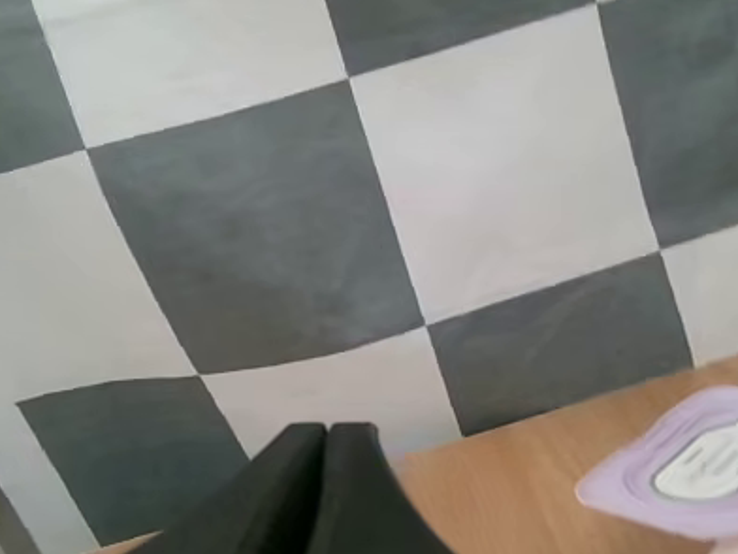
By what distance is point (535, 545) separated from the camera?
0.347m

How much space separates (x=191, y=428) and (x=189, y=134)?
18.4 centimetres

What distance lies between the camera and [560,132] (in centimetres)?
44.3

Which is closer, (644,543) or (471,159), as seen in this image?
(644,543)

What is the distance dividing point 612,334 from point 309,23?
0.853 ft

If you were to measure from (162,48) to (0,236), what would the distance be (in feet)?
0.482

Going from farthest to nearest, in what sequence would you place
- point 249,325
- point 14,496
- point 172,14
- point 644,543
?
point 14,496 > point 249,325 > point 172,14 > point 644,543

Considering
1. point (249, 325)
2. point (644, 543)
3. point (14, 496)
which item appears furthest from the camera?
point (14, 496)

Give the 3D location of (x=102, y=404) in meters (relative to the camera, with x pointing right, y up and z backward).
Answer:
(-0.169, -0.081, -0.473)

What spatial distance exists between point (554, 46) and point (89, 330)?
330 mm

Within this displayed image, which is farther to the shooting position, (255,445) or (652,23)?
(255,445)

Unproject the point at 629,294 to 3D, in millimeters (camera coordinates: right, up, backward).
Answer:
(163, -11, -449)

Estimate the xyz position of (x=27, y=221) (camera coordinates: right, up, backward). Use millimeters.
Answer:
(-199, 32, -442)

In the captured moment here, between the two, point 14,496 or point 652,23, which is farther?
point 14,496

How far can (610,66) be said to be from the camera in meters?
0.438

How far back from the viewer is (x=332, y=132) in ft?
1.443

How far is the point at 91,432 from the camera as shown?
1.570 feet

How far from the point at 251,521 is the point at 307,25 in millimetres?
380

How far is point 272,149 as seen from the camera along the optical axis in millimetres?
439

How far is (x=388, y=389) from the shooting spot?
1.498 ft

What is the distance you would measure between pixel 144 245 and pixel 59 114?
0.282 ft

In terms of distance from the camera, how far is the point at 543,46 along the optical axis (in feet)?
1.428

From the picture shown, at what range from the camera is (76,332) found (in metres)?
0.460
